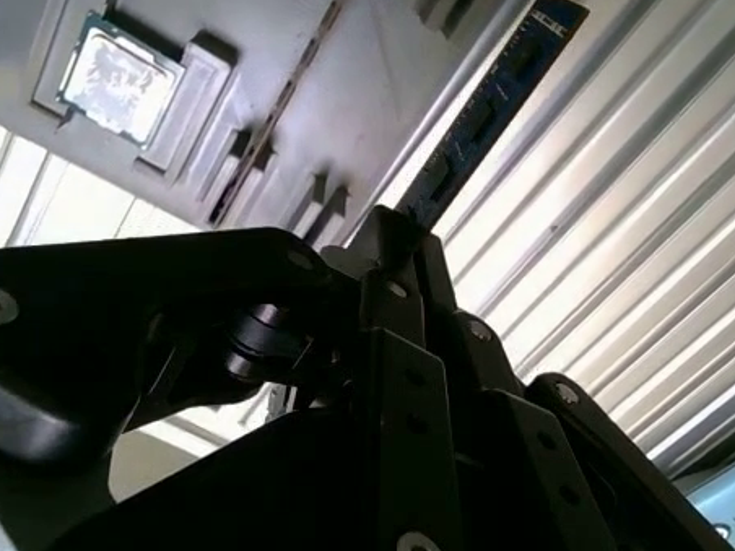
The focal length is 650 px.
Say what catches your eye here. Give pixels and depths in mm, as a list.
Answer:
- ram (490, 101): 140 mm

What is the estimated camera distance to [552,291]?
0.984ft

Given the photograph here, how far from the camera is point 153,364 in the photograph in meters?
0.088

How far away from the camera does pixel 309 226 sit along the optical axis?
0.842 feet

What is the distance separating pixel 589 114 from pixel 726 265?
0.103 m

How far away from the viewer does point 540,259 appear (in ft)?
0.954

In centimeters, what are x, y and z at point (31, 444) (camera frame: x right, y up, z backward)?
(-3.5, -1.8, -6.7)

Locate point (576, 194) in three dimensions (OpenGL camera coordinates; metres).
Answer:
(0.089, 0.035, -0.275)

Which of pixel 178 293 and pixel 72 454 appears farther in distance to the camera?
pixel 178 293

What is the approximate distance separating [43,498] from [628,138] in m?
0.253

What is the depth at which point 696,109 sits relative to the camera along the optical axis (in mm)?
256

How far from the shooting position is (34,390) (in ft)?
0.218

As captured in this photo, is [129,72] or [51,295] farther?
[129,72]

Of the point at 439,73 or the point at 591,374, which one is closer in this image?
the point at 439,73

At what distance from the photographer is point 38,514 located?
65 mm

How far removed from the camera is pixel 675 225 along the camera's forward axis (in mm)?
282

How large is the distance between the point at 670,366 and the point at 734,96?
137 mm

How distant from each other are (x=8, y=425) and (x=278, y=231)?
5.8 cm
